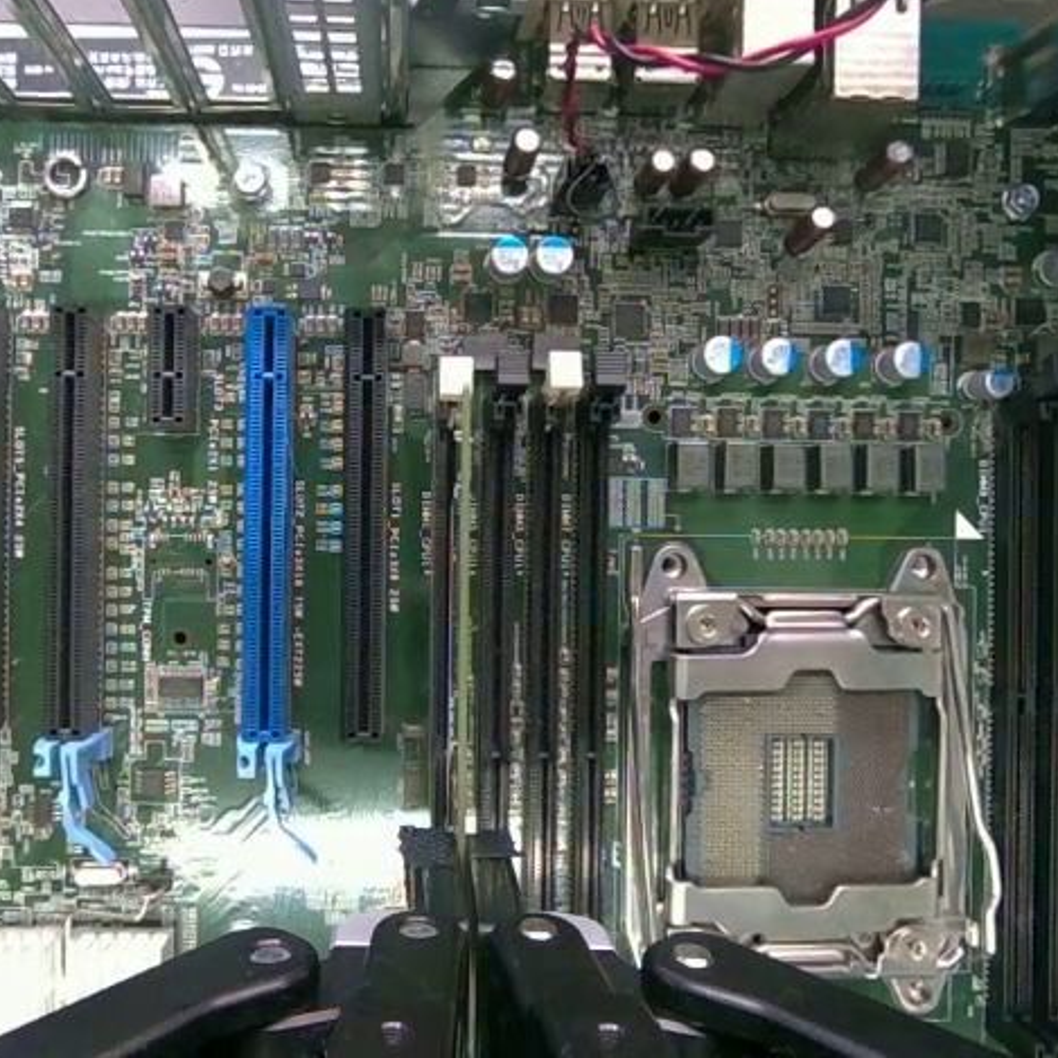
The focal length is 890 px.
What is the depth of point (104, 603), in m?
0.194
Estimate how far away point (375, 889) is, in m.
0.195
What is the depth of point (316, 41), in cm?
16.3
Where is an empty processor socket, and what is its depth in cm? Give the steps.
Location: (804, 765)
Endpoints: (625, 765), (959, 774)
Apparent size = sqrt((959 - 625)^2 + (774 - 765)^2) = 334 px
Physical size ≈ 7.5 cm
Depth = focal length * physical size / apparent size = 890 * 7.5 / 334 = 20.0 cm
